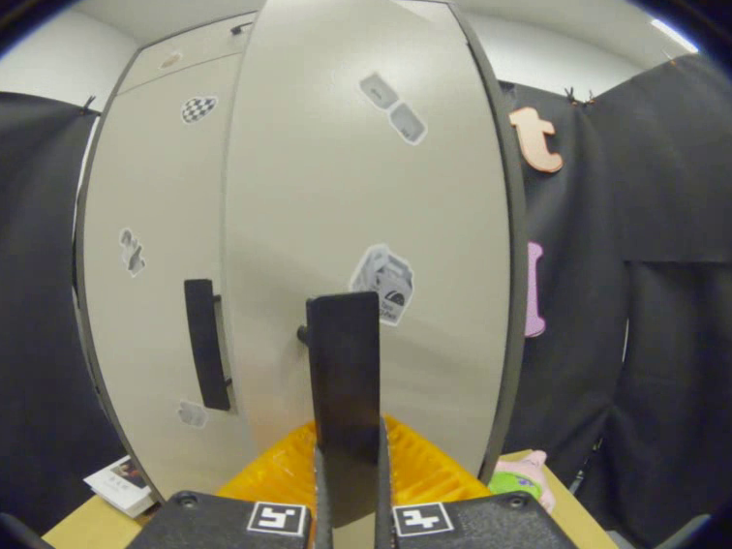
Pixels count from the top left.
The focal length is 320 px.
the depth at the surface at (94, 346) in centimeters? Digits only. 14.9
If I drew a straight line from the surface at (222, 520) to the surface at (425, 192), how long would it be in centimeters? Digits only. 15.9
Now find how far the surface at (359, 381) is from the surface at (94, 346). I need it in centimeters. Digits only. 19.3
Is the surface at (407, 462) more remote from the camera than the surface at (425, 192)? (yes/no) no
Depth of the surface at (359, 381) from the viewer in centimeters? Digits only. 10.8
Which of the two, the surface at (222, 520) or the surface at (230, 222), is further from the camera? surface at (230, 222)
Give me the depth of the surface at (213, 100). I need it in centimeters. Digits only. 13.7
How far is the surface at (213, 100) located from the surface at (407, 462) in centimeters? Digits only. 22.3
